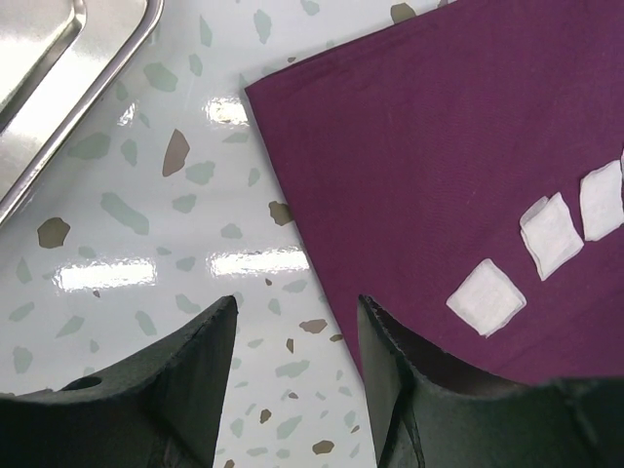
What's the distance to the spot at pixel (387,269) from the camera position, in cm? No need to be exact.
28 cm

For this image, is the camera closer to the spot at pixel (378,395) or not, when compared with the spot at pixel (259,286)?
yes

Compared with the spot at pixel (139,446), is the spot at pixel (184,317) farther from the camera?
yes

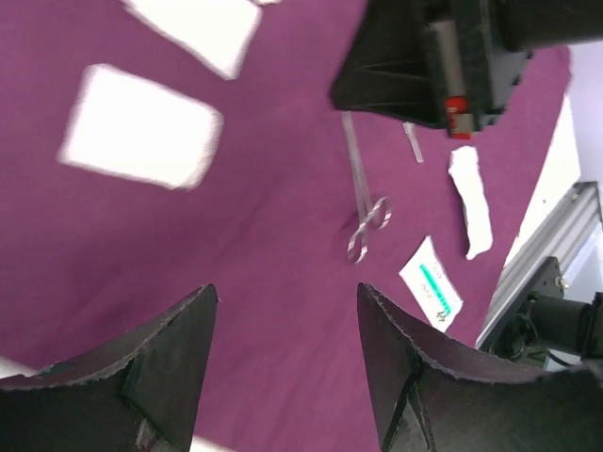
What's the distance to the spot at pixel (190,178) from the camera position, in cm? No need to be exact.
21 cm

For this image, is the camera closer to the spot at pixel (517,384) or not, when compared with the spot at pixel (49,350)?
yes

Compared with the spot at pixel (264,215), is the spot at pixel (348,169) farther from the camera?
yes

